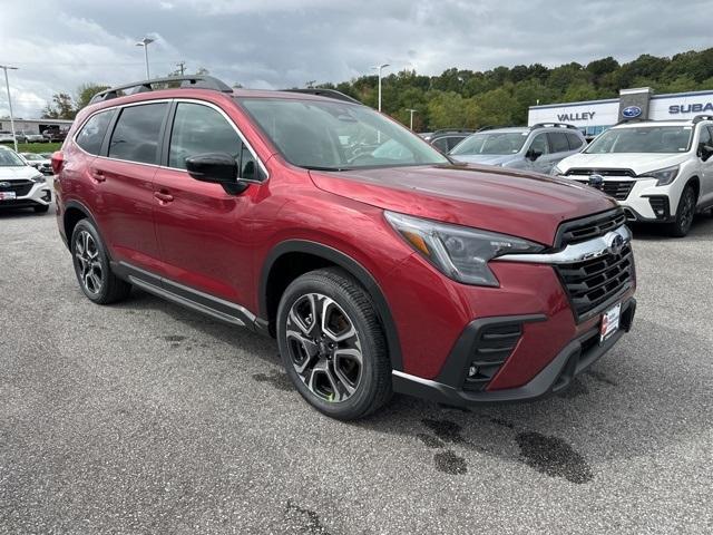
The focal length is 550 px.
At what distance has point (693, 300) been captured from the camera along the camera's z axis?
4980mm

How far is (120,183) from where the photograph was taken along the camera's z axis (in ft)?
13.5

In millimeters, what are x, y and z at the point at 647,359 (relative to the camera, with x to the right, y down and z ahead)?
(1948, 615, 3652)

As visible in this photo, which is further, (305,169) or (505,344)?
(305,169)

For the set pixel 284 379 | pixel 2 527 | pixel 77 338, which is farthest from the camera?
pixel 77 338

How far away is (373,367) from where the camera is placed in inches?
102

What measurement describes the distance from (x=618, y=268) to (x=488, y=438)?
1.10 m

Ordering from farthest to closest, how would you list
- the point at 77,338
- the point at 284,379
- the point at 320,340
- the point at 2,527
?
the point at 77,338 → the point at 284,379 → the point at 320,340 → the point at 2,527

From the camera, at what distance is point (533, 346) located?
7.57 feet

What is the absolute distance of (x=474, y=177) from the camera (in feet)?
9.98

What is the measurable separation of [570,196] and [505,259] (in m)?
0.77

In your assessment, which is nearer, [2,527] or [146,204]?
[2,527]

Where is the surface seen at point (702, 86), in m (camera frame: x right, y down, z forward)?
(46.24, -24.20, 73.00)

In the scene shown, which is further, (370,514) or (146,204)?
(146,204)

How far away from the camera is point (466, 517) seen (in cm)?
217

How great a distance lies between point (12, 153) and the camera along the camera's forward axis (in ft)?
40.2

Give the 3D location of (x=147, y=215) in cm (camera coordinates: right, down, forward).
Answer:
(-147, -36, 384)

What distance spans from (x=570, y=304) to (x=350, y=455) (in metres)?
1.23

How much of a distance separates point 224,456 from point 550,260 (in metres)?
1.75

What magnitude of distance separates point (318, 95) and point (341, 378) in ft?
7.75

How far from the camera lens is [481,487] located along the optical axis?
236 centimetres

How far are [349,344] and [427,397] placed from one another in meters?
0.49

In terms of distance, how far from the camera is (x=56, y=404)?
310cm
